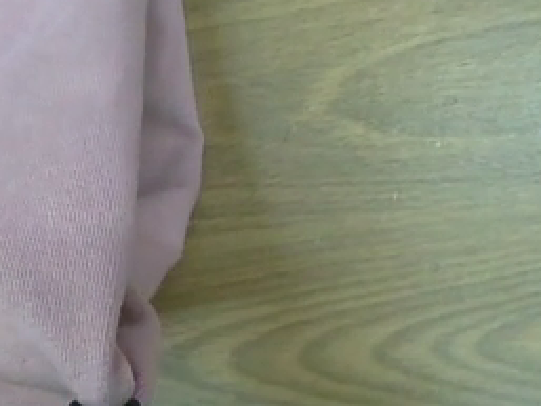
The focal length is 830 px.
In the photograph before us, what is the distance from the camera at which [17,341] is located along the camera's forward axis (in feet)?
0.471

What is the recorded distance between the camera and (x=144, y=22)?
0.196m

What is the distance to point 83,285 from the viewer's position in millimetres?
142

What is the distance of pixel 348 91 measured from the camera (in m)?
0.232

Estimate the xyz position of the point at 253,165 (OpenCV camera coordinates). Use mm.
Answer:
(-5, -10, 234)

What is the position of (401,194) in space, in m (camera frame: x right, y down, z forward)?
(0.034, -0.002, 0.229)

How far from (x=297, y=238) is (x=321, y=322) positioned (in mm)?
24

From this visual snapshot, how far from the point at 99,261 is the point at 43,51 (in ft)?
0.225

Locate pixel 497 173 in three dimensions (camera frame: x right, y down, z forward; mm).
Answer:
(58, -7, 227)

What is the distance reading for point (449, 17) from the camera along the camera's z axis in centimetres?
22.9

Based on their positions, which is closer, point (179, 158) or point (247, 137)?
point (179, 158)

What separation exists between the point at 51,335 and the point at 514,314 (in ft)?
0.437

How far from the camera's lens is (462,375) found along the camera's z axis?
22.6cm

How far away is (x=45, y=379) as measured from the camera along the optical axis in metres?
0.143

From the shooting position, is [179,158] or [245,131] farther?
[245,131]

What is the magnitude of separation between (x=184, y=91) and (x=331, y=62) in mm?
42

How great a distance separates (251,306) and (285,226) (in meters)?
0.024

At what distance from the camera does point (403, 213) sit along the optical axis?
22.9 cm

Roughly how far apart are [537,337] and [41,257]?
137 millimetres

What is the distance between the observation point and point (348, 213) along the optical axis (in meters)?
0.231

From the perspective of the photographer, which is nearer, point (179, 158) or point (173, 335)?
point (179, 158)
